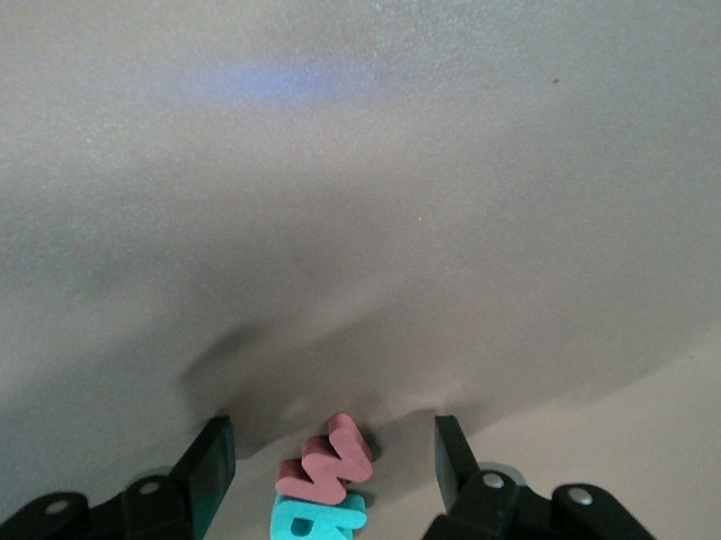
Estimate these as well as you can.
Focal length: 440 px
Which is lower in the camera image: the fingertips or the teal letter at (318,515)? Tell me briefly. In the camera image, the teal letter at (318,515) appears lower than the fingertips.
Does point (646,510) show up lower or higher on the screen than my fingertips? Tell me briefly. Point (646,510) is lower in the frame.
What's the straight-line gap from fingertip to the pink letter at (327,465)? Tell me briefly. Right now, the pink letter at (327,465) is 1.5 cm from the gripper tips.
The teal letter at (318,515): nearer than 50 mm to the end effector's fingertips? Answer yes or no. Yes
